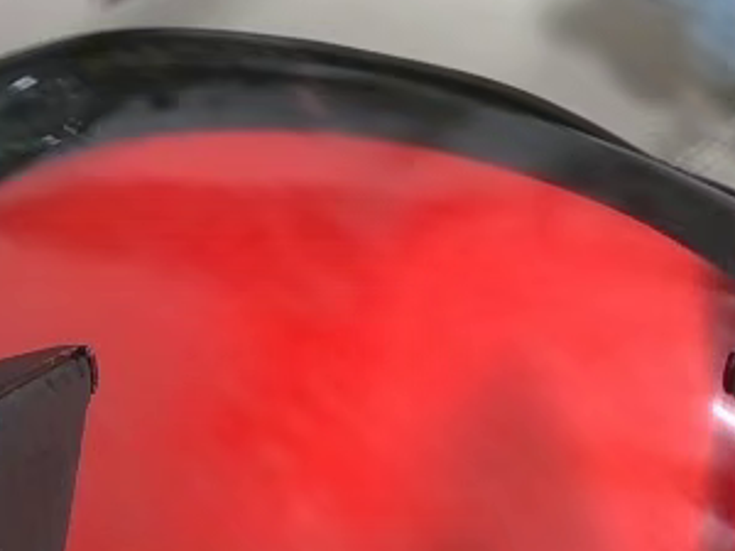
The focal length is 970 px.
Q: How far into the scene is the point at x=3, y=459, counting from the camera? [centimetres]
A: 7.5 cm
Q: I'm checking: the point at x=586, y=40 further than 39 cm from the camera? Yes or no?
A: No
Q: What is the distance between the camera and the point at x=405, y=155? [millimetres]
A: 191 mm
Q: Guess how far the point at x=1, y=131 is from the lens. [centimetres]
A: 19.2 cm
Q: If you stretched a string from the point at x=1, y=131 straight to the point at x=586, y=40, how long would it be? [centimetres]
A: 13.0 cm
